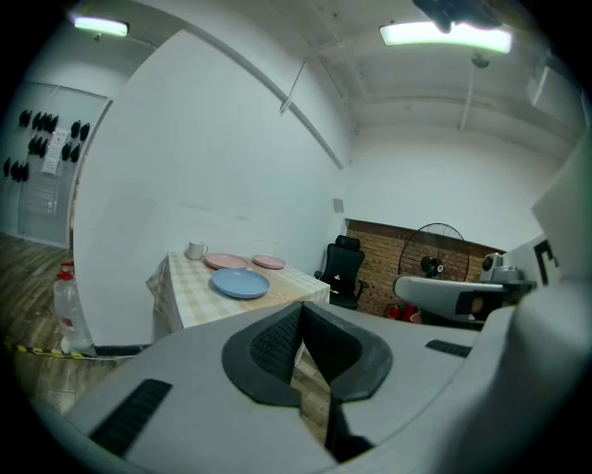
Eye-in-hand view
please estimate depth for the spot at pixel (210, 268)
0.63 metres
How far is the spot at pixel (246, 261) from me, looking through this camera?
0.92 metres
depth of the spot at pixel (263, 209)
1.09 metres
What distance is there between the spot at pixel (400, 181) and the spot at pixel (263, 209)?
1.78 metres
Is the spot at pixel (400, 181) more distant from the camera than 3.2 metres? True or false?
false
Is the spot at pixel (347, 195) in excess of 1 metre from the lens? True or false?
true
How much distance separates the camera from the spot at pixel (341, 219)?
2.02 metres
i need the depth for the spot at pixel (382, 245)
1.81 metres
